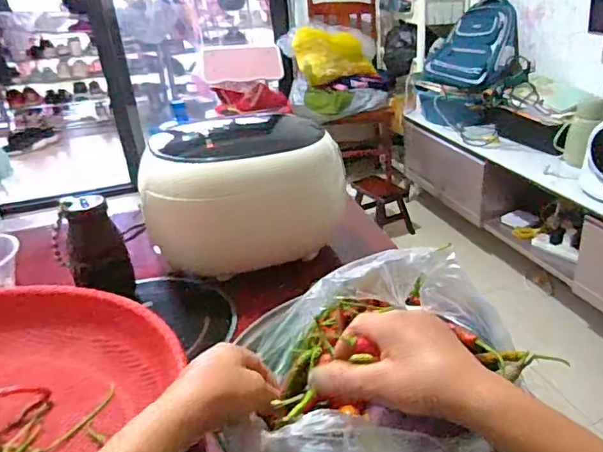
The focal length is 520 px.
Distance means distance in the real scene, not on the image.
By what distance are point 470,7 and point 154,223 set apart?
181.5 cm

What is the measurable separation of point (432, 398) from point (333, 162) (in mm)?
496

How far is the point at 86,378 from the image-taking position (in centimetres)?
63.3

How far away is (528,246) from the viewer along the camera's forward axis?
5.704 feet

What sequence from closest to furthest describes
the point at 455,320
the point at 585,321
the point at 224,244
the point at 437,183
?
the point at 455,320 → the point at 224,244 → the point at 585,321 → the point at 437,183

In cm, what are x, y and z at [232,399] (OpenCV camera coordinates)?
(-4.4, 12.1, 39.0)

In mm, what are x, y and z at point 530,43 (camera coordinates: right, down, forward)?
(923, -741, 1900)

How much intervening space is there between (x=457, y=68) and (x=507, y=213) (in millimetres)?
652

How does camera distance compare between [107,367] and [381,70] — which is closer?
[107,367]

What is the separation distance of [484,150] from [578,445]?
5.779ft

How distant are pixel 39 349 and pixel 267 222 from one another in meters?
0.307

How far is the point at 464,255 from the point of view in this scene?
2106mm

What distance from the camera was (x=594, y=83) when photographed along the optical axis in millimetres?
1686

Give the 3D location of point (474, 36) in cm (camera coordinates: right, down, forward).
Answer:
(72.9, -80.5, 202.5)

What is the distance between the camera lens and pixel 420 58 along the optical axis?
89.25 inches

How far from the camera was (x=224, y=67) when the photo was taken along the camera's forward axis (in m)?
2.615

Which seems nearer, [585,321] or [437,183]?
[585,321]

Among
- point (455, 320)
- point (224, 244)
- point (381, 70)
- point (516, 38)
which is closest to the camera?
point (455, 320)

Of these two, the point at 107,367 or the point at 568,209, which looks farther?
the point at 568,209

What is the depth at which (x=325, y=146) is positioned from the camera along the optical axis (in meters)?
0.782

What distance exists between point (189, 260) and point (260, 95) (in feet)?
5.494

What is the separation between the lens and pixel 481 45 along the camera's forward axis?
2001 millimetres

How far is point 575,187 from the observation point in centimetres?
148.6
